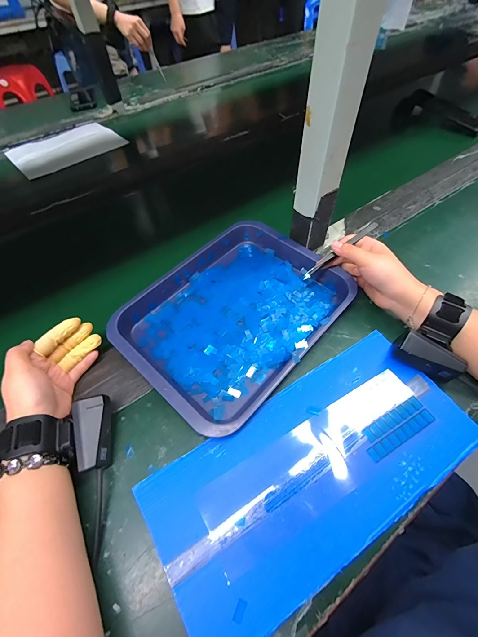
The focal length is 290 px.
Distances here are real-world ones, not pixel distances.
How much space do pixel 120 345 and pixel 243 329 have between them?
0.153 metres

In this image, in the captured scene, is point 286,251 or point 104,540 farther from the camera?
point 286,251

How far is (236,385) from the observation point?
0.337m

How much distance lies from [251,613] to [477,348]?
333 millimetres

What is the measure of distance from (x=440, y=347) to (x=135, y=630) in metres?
0.390

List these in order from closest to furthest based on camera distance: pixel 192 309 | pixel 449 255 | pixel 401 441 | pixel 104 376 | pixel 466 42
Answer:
1. pixel 401 441
2. pixel 104 376
3. pixel 192 309
4. pixel 449 255
5. pixel 466 42

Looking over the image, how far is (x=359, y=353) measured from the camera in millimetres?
352

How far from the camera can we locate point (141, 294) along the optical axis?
0.387 meters

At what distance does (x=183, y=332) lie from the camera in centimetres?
37.8

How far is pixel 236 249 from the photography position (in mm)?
465

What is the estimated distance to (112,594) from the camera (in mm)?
243

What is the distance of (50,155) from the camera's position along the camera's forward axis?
2.446 feet

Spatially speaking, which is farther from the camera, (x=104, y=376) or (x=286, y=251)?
(x=286, y=251)

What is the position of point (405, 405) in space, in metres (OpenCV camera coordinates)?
(0.182, 0.095, 0.312)

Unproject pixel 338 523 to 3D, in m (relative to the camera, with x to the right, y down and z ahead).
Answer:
(0.090, 0.186, 0.260)

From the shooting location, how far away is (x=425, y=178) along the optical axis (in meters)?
0.577

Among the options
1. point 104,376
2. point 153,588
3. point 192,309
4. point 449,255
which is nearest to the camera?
point 153,588

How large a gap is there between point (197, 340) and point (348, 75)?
318 millimetres

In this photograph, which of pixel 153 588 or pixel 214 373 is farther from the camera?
pixel 214 373

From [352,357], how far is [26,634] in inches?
14.14

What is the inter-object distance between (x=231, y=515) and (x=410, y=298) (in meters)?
0.301

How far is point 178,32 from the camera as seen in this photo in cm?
178.7

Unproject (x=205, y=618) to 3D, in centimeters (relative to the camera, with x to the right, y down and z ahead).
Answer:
(-2.7, 23.8, 22.7)
